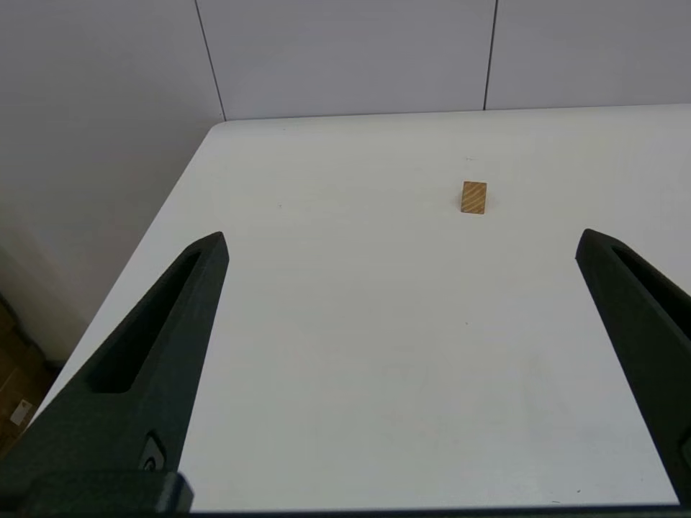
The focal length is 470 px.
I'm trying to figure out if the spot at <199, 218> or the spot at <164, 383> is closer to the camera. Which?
spot at <164, 383>
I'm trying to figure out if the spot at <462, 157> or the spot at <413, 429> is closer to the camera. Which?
spot at <413, 429>
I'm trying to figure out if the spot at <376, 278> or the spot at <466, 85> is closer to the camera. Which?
spot at <376, 278>
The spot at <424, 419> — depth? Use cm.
31.4
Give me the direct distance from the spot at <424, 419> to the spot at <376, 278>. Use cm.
14.9
